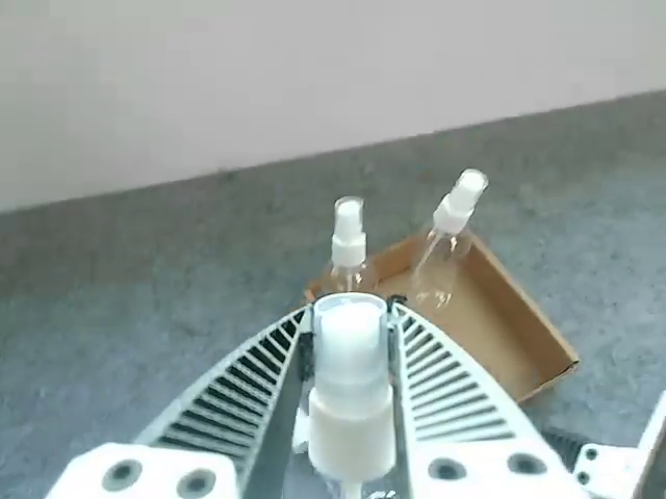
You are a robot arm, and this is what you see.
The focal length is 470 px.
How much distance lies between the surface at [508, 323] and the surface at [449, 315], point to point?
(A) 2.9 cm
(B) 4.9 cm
B
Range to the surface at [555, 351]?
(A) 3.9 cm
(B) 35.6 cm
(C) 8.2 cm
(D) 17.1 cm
B
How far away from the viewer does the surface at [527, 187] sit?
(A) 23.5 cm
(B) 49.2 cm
B
